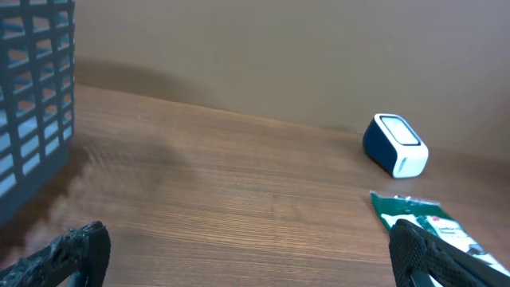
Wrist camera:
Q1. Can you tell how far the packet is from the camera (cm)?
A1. approx. 40.1 cm

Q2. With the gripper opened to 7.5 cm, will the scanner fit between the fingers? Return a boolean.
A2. false

